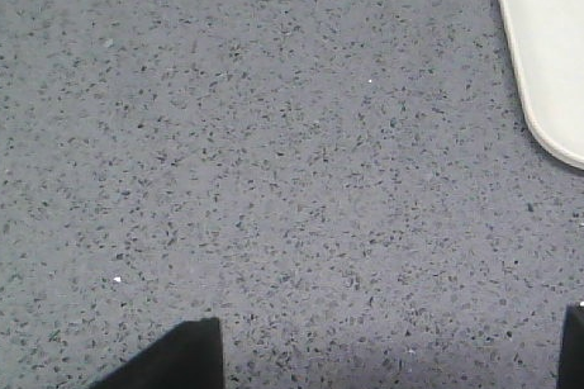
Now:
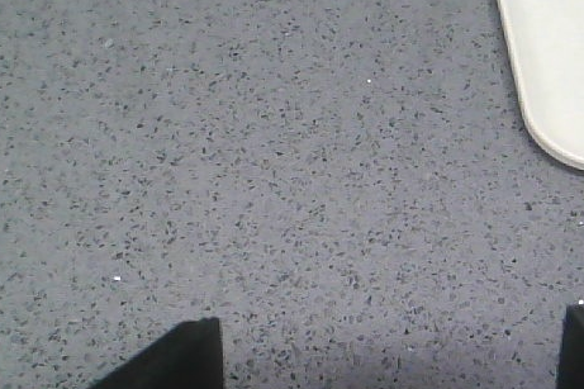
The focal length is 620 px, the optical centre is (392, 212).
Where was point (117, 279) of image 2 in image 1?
[117, 280]
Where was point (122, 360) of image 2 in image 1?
[122, 361]
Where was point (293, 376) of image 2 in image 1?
[294, 378]
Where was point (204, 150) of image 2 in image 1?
[205, 150]
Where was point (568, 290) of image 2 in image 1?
[569, 292]
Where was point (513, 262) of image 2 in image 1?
[515, 264]
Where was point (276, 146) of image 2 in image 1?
[277, 146]
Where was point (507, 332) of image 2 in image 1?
[509, 334]
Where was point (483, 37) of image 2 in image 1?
[484, 37]
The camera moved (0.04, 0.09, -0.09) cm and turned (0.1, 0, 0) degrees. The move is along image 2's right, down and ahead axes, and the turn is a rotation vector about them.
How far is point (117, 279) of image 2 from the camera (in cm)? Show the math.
Same point in image 1: (117, 280)
Lens distortion: small
With the camera's turn undone = (117, 280) rotated by (-0.1, 0, 0) degrees = (117, 281)
Parallax in y = 281 - 279 = 2 px, too small to triangulate
Estimated depth ≈ 24.7 cm
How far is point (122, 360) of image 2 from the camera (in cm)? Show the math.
Same point in image 1: (122, 361)
Lens distortion: small
With the camera's turn undone = (122, 361) rotated by (-0.1, 0, 0) degrees = (122, 362)
Parallax in y = 362 - 360 = 2 px, too small to triangulate
Estimated depth ≈ 23.2 cm
